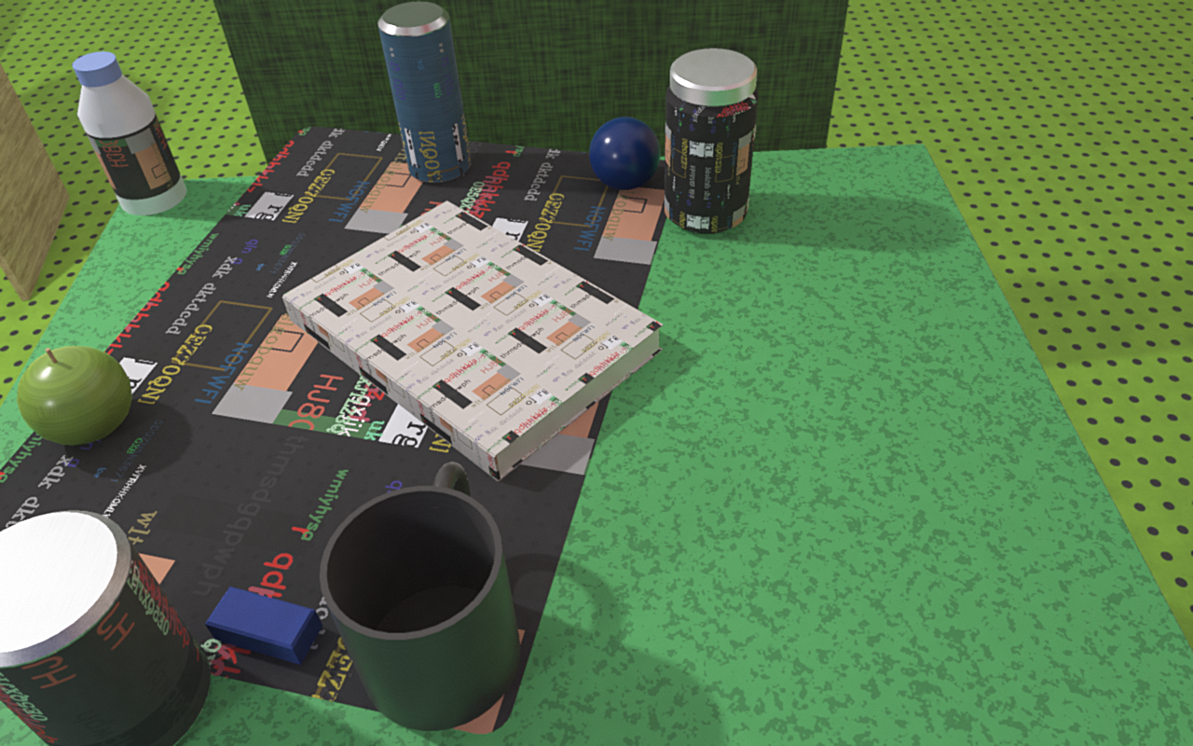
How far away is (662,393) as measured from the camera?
59.1 centimetres

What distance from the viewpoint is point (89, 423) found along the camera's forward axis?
1.807 ft

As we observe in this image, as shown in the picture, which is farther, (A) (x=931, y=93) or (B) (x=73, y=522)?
(A) (x=931, y=93)

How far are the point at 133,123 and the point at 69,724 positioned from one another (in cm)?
48.1

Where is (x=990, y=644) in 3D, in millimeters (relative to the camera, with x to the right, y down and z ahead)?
(195, 135, 460)

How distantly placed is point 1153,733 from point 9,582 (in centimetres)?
50.3

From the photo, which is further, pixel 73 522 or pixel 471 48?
pixel 471 48

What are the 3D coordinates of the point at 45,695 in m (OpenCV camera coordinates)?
(-0.221, 0.129, 0.372)

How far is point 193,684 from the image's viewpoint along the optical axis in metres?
0.437

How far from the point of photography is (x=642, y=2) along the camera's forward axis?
1.026 m

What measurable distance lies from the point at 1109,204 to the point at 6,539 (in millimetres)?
1958

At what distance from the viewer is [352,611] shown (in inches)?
17.40

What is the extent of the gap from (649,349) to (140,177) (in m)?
0.436

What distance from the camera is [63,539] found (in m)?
0.391

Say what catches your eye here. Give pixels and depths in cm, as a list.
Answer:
- book (474, 334): 60.3 cm
- bottle (127, 137): 70.8 cm

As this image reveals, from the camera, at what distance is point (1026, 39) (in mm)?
2341

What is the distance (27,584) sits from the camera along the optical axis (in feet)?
1.232

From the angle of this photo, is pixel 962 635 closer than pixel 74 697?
No
